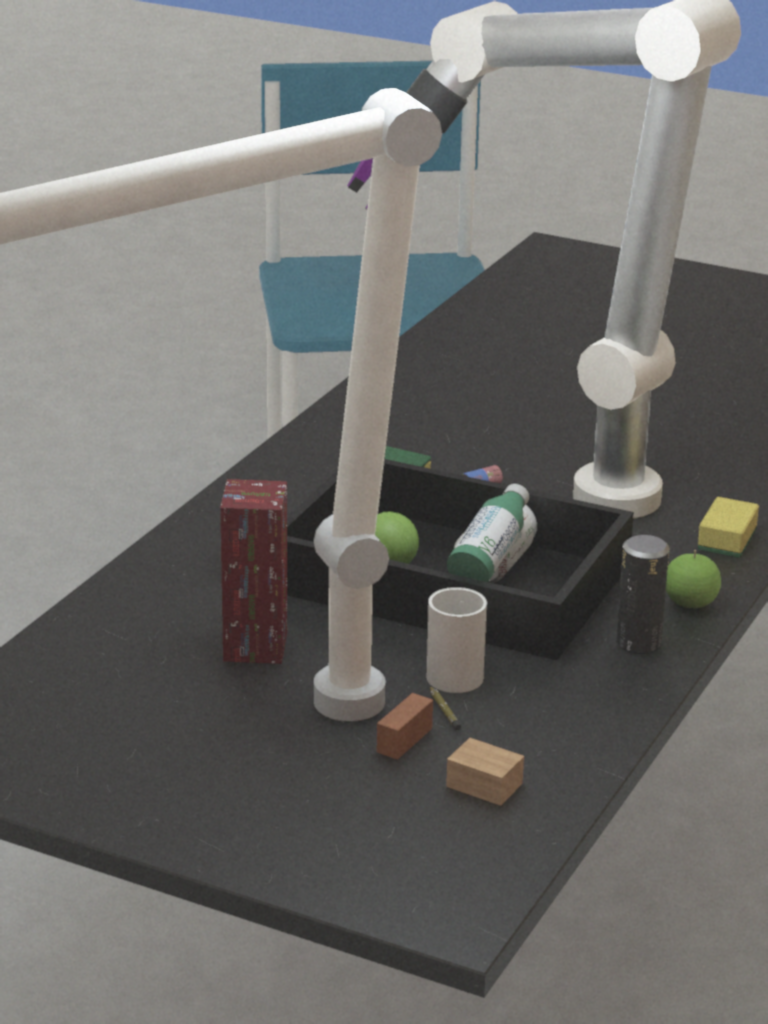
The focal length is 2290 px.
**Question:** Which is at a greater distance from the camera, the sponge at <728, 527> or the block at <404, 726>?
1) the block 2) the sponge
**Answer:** 2

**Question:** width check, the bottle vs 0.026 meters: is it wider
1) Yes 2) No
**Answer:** 1

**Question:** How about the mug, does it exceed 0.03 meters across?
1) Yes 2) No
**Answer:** 1

